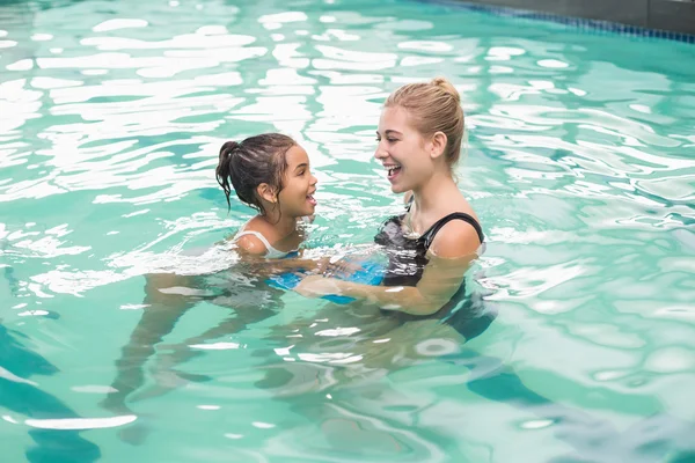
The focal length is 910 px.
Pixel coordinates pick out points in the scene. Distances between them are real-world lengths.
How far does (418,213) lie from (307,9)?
7.63 meters

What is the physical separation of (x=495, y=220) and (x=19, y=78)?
16.5 ft

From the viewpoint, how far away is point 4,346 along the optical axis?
11.9 feet

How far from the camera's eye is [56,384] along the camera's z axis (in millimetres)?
3348

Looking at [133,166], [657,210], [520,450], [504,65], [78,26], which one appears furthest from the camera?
[78,26]

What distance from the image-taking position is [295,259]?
13.0ft

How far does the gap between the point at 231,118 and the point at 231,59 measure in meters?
2.01

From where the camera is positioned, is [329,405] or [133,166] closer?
[329,405]

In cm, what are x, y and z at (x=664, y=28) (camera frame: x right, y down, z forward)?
(308, -198, 889)

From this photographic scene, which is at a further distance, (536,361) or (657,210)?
(657,210)

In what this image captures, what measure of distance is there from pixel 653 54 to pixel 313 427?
21.1 ft

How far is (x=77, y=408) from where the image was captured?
10.5ft

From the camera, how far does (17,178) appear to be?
18.2 ft

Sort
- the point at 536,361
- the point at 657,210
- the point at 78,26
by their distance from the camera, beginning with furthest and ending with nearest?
the point at 78,26, the point at 657,210, the point at 536,361

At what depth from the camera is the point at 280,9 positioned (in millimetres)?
11258

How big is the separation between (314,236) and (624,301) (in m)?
1.50

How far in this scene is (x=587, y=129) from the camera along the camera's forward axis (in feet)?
20.6

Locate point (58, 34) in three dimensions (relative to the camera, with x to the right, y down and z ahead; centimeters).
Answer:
(-314, -215, 994)

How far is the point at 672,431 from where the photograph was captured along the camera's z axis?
2.98 metres

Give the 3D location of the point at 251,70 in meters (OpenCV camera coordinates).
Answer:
(-0.86, -1.45, 8.20)

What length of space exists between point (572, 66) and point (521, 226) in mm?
3790

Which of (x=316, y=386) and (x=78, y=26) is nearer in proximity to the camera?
(x=316, y=386)

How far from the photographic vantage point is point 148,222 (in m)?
4.91
